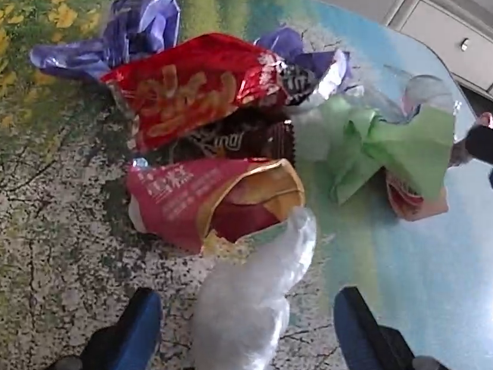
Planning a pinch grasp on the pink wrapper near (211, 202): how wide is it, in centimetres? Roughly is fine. It measures about 3 cm.
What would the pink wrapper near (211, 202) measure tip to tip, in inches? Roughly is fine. Around 3 in long.
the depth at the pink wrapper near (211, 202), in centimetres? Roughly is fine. About 13 cm.
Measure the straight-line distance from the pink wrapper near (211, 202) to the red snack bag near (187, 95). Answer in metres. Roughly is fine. About 0.05 m, straight-line.
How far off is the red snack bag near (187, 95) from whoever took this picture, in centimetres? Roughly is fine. 15 cm, roughly.
